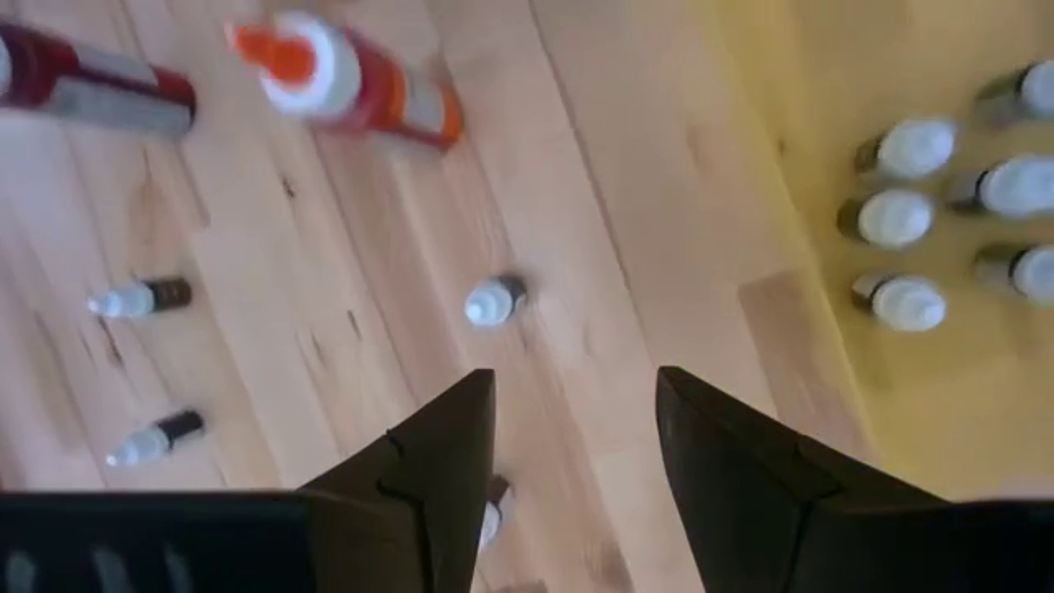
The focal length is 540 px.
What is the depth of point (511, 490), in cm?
26.7
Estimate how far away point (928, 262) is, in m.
0.209
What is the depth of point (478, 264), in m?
0.252
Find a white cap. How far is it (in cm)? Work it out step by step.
Location: (909, 305)
Edges: (909, 277), (909, 331)
Apparent size = 331 - 277 = 54 px
Physical size: about 1.9 cm
Distance from the camera = focal length * physical size / apparent size = 540 * 1.9 / 54 = 19.0 cm
